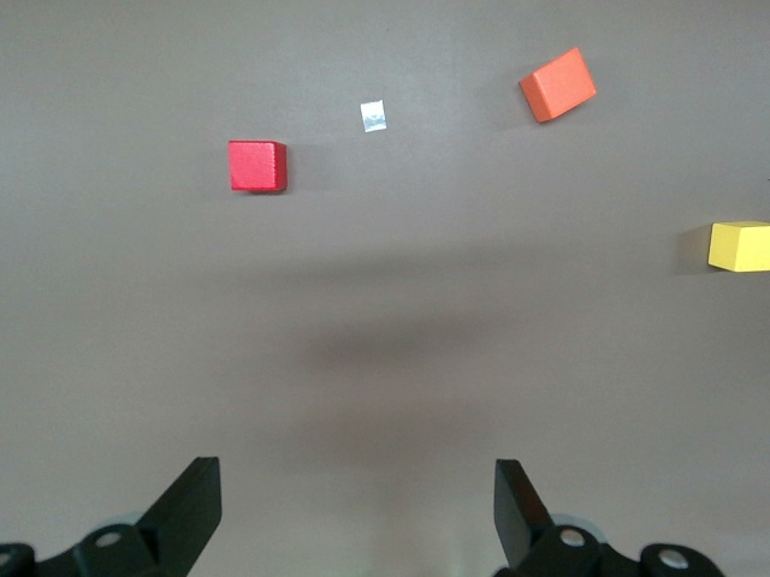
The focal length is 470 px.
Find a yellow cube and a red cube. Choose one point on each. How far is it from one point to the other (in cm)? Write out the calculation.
Yellow cube: pixel (739, 245), depth ≈ 50.5 cm
Red cube: pixel (259, 166), depth ≈ 47.8 cm
Offset in the image plane ≈ 52.2 cm
Depth offset = 50.5 - 47.8 = 2.7 cm
Straight-line distance = √(offset in the image plane² + depth offset²) = √(52.2² + 2.7²) = 52.3 cm
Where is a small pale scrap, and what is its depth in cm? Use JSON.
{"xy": [373, 116], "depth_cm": 50.9}
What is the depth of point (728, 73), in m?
0.498
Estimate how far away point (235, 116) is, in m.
0.509
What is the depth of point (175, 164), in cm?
52.2
